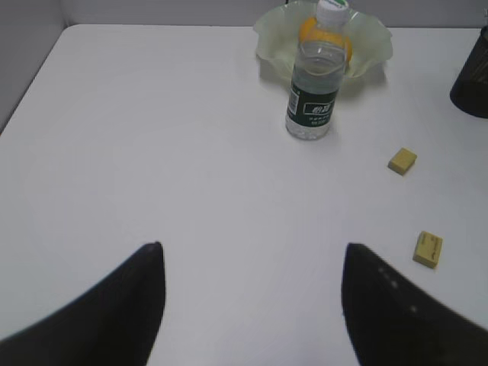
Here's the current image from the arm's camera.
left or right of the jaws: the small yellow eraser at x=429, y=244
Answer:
Right, I think.
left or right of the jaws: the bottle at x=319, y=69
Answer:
Right, I think.
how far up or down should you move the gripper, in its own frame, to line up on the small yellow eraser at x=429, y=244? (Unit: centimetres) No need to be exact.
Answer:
You'd move 14 centimetres down.
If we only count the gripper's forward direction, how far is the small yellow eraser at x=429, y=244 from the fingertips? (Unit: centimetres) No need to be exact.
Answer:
Estimated 23 centimetres.
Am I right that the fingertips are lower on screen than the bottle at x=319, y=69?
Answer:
Yes.
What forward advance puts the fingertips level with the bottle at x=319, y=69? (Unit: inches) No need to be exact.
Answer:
Approx. 13 inches.
